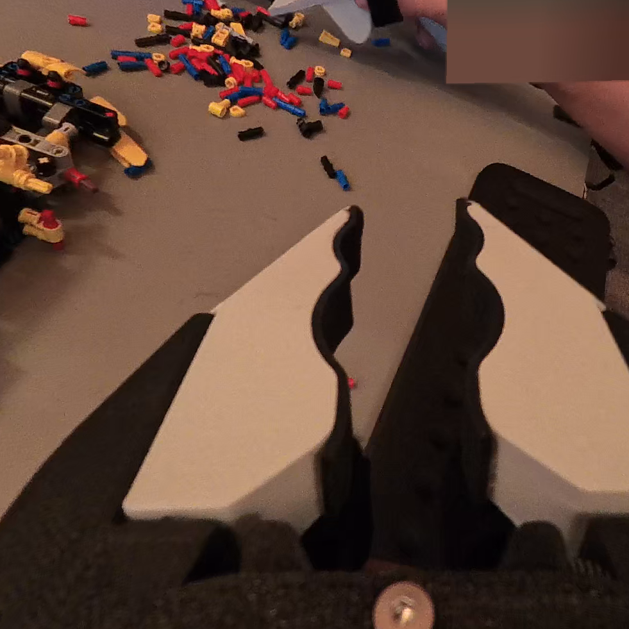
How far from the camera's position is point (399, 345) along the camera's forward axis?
267mm

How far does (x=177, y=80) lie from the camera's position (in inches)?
13.89

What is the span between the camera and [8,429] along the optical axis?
0.227 meters

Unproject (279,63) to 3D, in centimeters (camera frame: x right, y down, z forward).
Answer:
(-2.1, -19.2, 38.3)

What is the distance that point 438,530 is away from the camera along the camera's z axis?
20.3 cm

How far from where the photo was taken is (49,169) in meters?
0.266

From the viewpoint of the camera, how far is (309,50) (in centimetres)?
40.0

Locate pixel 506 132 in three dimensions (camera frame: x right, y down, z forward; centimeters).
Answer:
(16.2, -15.2, 38.7)

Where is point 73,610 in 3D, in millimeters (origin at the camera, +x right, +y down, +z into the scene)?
(-23, 30, 64)

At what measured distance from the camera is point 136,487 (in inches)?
2.90

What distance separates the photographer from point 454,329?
25.4 cm

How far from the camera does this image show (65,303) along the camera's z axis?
257 mm
